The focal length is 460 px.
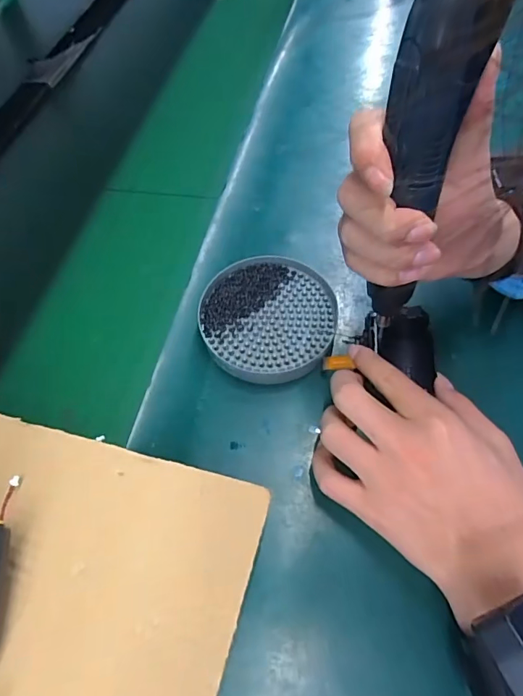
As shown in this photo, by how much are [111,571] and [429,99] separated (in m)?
0.287

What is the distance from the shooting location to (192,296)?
0.395 metres

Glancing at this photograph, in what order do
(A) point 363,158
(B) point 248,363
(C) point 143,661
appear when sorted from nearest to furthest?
(A) point 363,158 < (C) point 143,661 < (B) point 248,363

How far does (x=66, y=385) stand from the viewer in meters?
0.392

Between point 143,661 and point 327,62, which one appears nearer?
point 143,661

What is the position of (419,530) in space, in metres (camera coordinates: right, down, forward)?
(0.091, 0.104, 0.266)

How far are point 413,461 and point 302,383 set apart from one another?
0.385ft

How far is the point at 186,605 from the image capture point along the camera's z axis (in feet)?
0.801

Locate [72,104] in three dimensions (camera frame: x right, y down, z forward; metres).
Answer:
(-0.288, -0.371, 0.674)

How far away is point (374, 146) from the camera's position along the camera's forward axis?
0.699 ft

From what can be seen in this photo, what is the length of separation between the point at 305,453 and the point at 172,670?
151mm

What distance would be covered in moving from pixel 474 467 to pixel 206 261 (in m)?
0.274

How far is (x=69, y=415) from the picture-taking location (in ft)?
1.228

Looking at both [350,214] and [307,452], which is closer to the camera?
[350,214]

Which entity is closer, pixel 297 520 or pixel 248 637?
pixel 248 637

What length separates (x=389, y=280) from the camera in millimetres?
263

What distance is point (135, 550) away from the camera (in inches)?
10.28

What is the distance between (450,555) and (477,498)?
0.034 meters

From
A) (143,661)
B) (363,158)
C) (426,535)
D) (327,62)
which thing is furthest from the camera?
(327,62)

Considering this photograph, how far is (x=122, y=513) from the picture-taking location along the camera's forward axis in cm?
27.4

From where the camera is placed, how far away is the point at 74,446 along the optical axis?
300mm

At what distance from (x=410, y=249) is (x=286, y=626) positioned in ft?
0.781

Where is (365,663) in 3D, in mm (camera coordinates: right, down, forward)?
(62, 187, 283)
